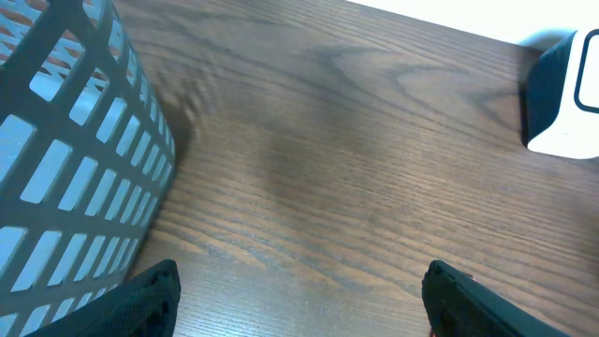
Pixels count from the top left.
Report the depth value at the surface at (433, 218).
around 32.8 centimeters
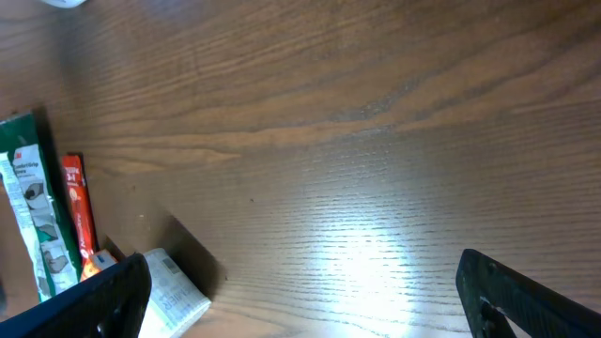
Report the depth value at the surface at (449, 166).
around 21.8 centimeters
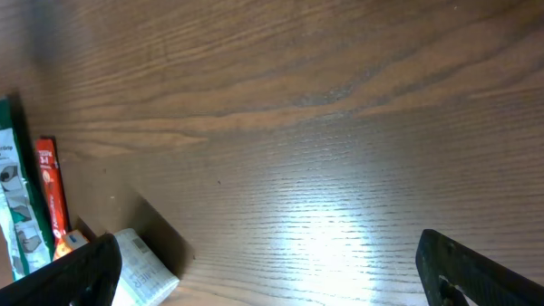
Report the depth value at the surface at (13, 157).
around 38.8 centimeters
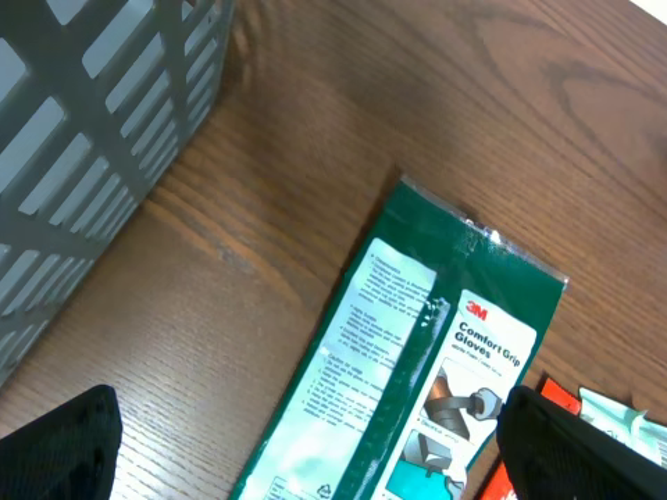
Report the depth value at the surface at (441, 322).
around 29.2 centimeters
